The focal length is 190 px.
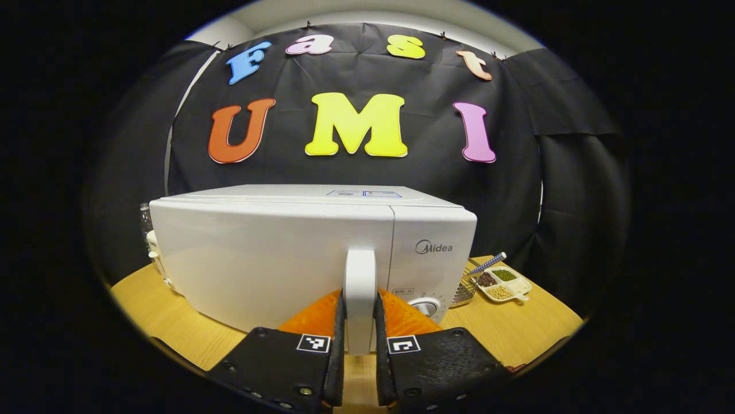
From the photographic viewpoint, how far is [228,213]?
0.130 metres

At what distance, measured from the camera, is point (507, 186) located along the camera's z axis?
24.51 inches

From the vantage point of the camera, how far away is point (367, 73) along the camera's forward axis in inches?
23.11

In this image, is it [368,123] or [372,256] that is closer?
[372,256]

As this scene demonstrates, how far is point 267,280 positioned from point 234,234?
0.186 feet

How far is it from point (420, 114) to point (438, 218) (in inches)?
26.45

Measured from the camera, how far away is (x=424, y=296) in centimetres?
14.9

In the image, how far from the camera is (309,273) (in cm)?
14.0

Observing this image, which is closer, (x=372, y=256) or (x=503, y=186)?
(x=372, y=256)

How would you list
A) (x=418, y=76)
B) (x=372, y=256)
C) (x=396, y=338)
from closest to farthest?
1. (x=396, y=338)
2. (x=372, y=256)
3. (x=418, y=76)

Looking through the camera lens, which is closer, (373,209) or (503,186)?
(373,209)

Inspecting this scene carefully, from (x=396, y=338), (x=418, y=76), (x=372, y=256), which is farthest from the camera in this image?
(x=418, y=76)

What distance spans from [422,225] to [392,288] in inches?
2.64

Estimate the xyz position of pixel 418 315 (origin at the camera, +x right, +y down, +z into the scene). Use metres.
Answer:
(0.035, 0.079, 0.098)

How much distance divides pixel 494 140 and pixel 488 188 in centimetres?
25.4

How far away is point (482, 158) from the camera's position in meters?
0.620

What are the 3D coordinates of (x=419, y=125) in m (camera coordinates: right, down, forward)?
(0.212, -0.374, 0.625)

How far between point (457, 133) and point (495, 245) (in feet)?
1.881

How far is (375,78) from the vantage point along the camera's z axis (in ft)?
1.951

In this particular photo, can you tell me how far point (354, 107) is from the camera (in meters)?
0.613

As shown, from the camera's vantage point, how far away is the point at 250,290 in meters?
0.143

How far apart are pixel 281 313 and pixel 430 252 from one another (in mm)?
164

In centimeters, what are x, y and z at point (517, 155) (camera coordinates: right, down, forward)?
(70.2, -28.2, 59.0)
